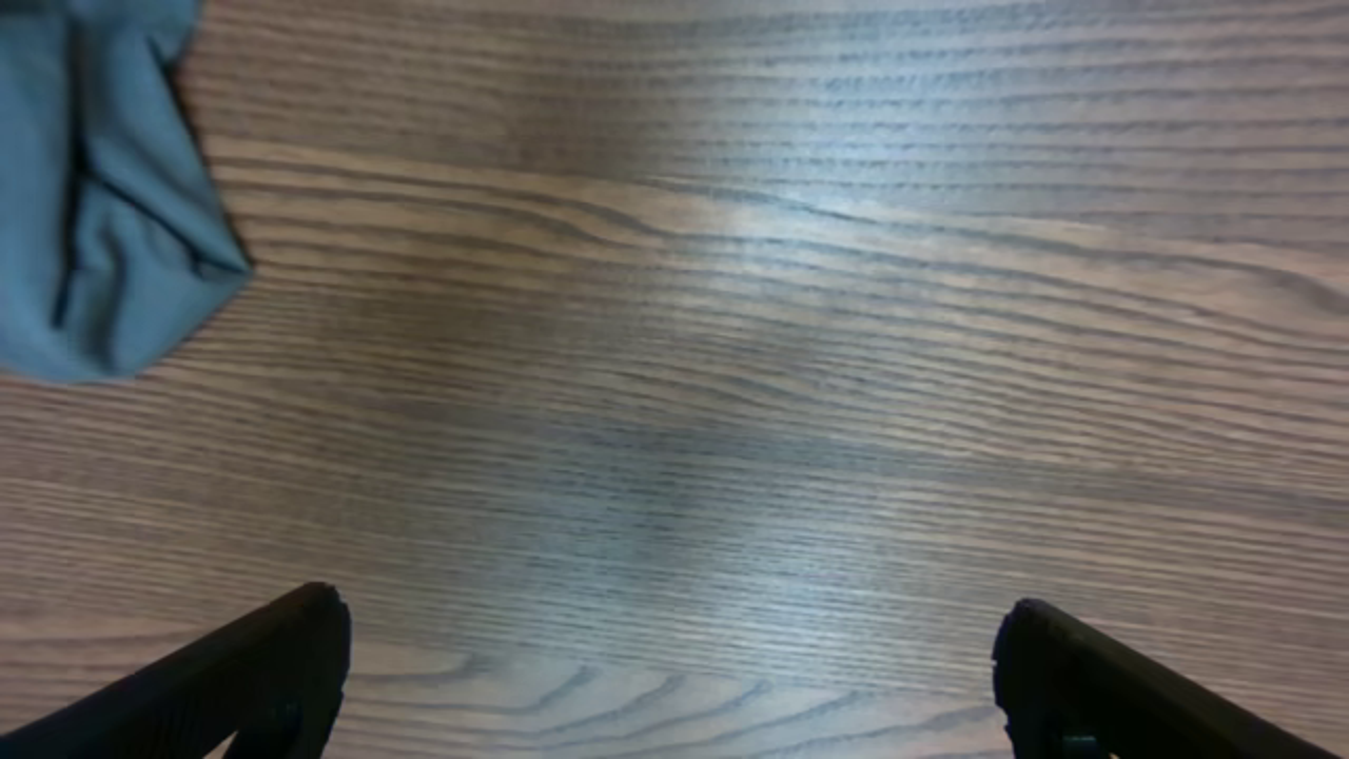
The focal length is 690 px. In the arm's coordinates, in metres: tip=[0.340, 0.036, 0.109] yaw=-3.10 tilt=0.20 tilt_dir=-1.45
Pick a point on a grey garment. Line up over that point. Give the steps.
Grey garment: pixel (123, 264)
Where the gripper would land: (680, 394)
Gap right in the image ≈ -0.143 m
Gap up in the image ≈ 0.040 m
Image right, in the arm's axes = (cos(yaw), sin(yaw)) = (cos(-3.10), sin(-3.10)) = (-0.999, -0.042)
Image up, in the arm's axes = (-sin(yaw), cos(yaw)) = (0.042, -0.999)
Move = gap right · image right + gap up · image up = -0.143 · (-0.999, -0.042) + 0.040 · (0.042, -0.999) = (0.145, -0.034) m
Goal = tip + move = (0.340, 0.036) + (0.145, -0.034) = (0.485, 0.002) m
Length of the move = √(0.145² + (-0.034)²) = 0.149 m
Lined up to begin with (within 0.02 m)? 0.149 ≥ 0.02, so no
